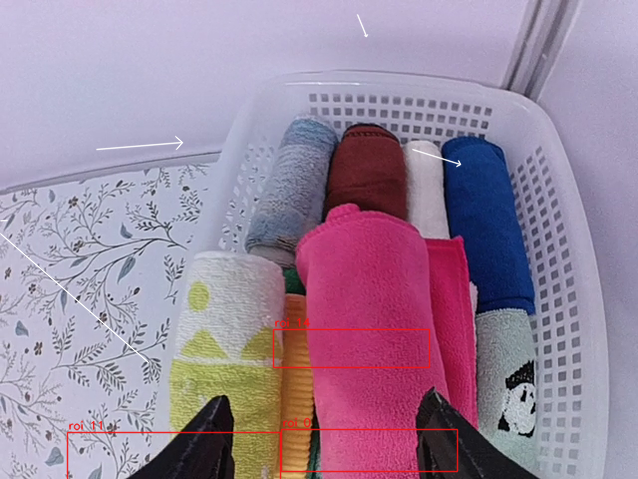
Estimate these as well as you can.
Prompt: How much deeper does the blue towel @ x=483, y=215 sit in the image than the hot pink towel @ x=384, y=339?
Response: 0.096 m

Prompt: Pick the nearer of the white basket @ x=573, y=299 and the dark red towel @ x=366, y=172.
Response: the white basket

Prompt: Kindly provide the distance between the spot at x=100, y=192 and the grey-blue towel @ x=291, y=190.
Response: 0.287 m

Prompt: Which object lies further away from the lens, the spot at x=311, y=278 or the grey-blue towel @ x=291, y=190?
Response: the grey-blue towel @ x=291, y=190

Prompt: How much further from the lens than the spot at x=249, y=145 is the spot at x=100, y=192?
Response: 0.111 m

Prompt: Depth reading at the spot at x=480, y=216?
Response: 0.243 m

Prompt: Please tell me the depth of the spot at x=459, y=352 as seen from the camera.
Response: 0.168 m

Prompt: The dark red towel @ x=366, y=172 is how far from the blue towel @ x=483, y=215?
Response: 0.100 m

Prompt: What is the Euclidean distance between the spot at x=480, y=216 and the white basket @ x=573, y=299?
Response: 0.096 m

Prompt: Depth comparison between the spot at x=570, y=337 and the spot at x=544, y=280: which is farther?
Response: the spot at x=544, y=280

